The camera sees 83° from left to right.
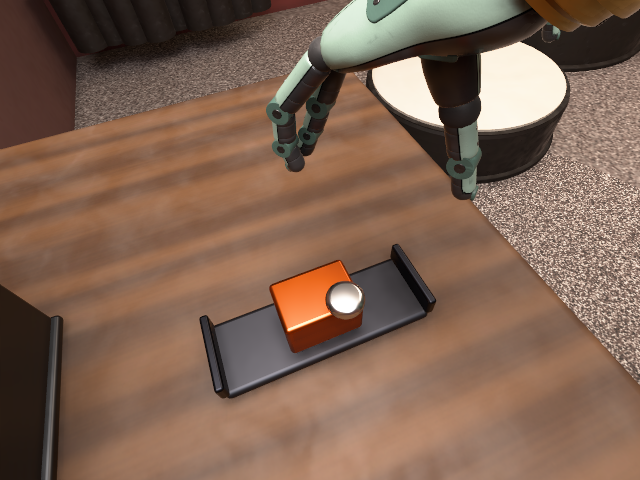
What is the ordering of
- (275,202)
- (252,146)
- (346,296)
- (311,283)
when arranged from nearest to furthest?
(346,296) < (311,283) < (275,202) < (252,146)

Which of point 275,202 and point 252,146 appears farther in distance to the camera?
point 252,146

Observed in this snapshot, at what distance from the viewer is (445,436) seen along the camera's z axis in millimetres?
210

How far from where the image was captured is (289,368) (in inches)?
9.09

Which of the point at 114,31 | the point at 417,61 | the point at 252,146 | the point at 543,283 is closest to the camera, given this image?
the point at 543,283

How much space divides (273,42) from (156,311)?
2481mm

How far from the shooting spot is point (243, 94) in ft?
1.445

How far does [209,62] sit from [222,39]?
0.302 m

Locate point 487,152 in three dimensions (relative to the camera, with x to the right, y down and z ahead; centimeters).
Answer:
(63.6, -33.2, 138.1)

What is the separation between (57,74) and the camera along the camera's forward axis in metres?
1.934

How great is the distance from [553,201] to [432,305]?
4.770ft

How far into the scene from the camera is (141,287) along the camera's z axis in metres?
0.283

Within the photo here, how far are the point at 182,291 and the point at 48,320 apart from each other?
9.1 cm

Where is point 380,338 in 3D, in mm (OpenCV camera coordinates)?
(41, 67, 247)

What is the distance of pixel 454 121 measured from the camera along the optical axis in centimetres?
16.9

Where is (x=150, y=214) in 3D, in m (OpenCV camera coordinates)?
(-0.153, -0.023, 0.329)

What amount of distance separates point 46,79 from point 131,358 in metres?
2.113

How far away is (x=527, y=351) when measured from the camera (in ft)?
0.774

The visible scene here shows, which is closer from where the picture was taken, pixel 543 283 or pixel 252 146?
pixel 543 283

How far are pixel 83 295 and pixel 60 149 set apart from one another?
0.207 metres

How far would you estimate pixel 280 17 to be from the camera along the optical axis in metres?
2.580

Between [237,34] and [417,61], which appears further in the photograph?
[237,34]

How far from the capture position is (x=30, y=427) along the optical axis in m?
0.207
